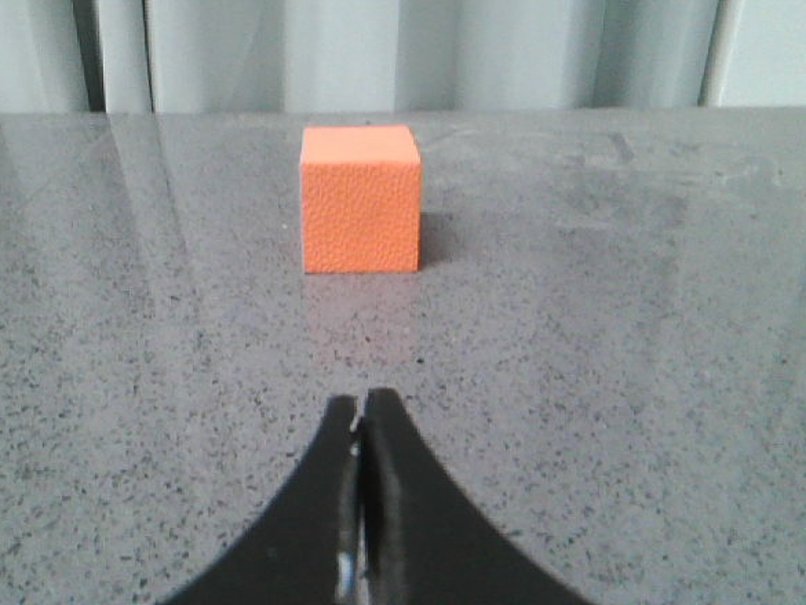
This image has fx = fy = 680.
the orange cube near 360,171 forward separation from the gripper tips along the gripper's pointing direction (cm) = 22
